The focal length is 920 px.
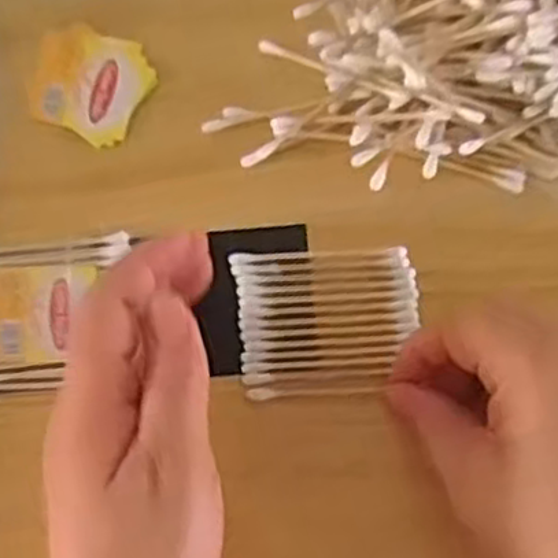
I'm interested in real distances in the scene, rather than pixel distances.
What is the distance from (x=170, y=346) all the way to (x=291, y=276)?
0.10 m

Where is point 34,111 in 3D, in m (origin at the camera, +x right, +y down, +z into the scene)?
(-0.102, -0.070, 0.383)

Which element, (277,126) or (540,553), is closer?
(540,553)

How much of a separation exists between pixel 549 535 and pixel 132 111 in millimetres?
235

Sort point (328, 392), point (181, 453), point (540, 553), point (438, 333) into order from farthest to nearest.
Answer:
point (328, 392) > point (438, 333) > point (540, 553) > point (181, 453)

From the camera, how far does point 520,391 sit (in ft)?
1.02

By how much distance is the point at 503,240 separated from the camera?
1.283 feet

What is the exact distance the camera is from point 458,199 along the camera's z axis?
15.58 inches

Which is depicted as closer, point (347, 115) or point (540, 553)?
point (540, 553)

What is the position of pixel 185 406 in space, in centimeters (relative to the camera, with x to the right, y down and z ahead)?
(-2.8, 3.9, 27.7)

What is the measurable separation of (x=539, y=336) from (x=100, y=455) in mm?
150

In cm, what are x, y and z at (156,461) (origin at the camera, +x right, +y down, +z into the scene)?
(-3.6, 5.4, 26.5)

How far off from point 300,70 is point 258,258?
0.275 ft

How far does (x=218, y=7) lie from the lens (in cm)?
41.3

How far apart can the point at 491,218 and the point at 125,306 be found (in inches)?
6.76

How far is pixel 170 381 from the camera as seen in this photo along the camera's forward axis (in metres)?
0.28

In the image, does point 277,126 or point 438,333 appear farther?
point 277,126

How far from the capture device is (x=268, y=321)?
373 mm

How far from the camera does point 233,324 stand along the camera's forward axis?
1.214ft

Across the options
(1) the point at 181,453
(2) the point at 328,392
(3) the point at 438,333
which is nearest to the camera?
(1) the point at 181,453

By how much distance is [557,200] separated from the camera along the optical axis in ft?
1.30

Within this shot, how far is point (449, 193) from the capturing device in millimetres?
396

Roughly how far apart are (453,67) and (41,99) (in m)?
0.17
